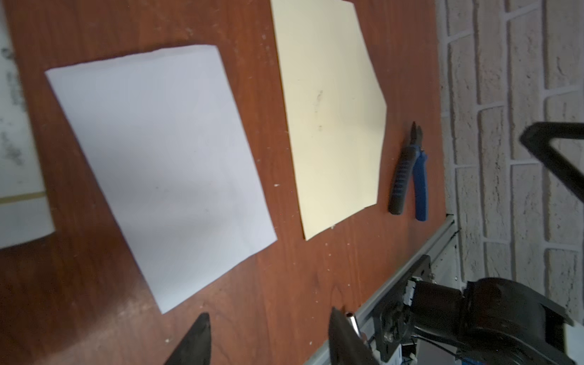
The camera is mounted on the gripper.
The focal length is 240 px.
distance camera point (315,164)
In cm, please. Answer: Around 23.5 centimetres
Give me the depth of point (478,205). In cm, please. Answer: Around 57.7 centimetres
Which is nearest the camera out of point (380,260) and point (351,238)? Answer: Point (351,238)
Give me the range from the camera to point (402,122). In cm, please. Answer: Around 39.6 centimetres
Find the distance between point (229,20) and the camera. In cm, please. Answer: Around 17.0 centimetres
